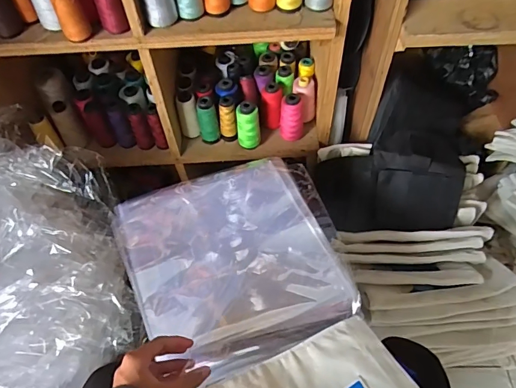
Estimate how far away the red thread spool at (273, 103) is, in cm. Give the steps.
Opposite edges: (271, 82), (271, 129)
True span: about 10.8 cm
Span in pixels = 129 - 82 = 47 px
Focal length: about 410 px
Distance from the camera = focal length * true span / span in pixels = 410 * 10.8 / 47 = 94.2 cm
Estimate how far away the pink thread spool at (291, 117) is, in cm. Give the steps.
Opposite edges: (291, 93), (291, 141)
True span: about 10.7 cm
Span in pixels = 141 - 93 = 48 px
Distance from the camera = focal length * true span / span in pixels = 410 * 10.7 / 48 = 91.4 cm
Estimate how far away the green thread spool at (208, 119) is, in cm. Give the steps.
Opposite edges: (203, 96), (212, 143)
True span: about 10.7 cm
Span in pixels = sqrt((212 - 203)^2 + (143 - 96)^2) = 48 px
Distance from the camera = focal length * true span / span in pixels = 410 * 10.7 / 48 = 91.4 cm
